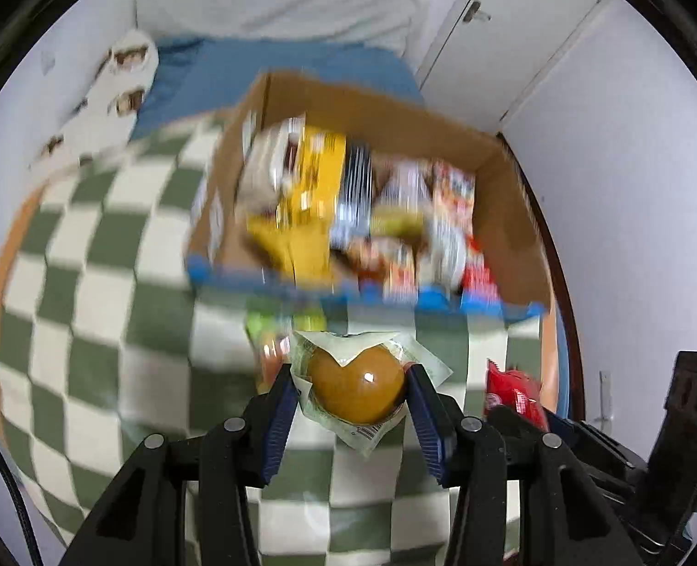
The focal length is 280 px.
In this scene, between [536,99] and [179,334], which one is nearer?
[179,334]

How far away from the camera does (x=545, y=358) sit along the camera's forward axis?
0.346 m

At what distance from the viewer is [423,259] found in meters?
0.276

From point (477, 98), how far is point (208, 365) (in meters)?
2.124

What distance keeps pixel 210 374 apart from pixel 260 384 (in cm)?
4.9

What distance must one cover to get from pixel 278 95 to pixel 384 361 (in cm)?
30.1

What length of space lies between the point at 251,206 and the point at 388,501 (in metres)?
0.341

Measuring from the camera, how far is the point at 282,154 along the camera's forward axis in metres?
0.248

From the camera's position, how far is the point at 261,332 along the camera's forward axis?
0.246 metres

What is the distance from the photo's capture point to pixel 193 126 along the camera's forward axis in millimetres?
303

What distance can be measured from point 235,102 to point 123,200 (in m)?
0.774

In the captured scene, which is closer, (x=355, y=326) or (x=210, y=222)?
(x=210, y=222)

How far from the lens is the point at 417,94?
3.335 feet

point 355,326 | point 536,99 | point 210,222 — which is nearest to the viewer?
point 210,222

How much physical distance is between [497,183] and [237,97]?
3.005 feet

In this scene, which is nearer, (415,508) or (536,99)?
(415,508)

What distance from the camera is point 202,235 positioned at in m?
0.180

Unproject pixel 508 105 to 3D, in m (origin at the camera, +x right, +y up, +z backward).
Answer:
(1.159, 1.297, -1.489)

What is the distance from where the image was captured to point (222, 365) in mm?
231

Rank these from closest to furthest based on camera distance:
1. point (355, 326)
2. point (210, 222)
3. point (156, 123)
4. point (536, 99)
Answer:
1. point (210, 222)
2. point (355, 326)
3. point (156, 123)
4. point (536, 99)

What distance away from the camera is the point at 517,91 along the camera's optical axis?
4.390ft

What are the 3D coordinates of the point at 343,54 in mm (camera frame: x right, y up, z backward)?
(-22, 1093, -1007)

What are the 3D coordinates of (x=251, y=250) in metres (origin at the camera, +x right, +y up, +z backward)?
(-0.093, 0.031, -0.257)
